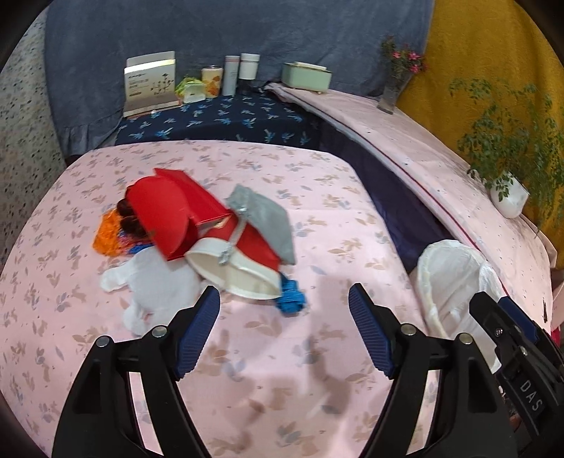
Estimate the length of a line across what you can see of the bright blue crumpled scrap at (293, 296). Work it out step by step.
Real size: about 2.5 cm
Endpoints: (281, 293), (306, 300)
Apparent size = sqrt((306 - 281)^2 + (300 - 293)^2) = 26 px
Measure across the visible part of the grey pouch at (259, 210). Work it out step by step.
Real size: about 9.3 cm
Endpoints: (236, 186), (294, 247)
Apparent size = sqrt((294 - 236)^2 + (247 - 186)^2) = 84 px
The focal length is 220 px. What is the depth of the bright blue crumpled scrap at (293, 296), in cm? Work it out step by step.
Distance from the camera = focal length * real size / apparent size = 220 * 2.5 / 26 = 21.2 cm
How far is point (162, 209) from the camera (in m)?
0.171
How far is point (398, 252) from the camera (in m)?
0.672
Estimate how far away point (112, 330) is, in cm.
15.0
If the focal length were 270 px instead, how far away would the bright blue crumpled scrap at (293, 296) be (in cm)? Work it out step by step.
Distance from the camera = focal length * real size / apparent size = 270 * 2.5 / 26 = 26.0 cm
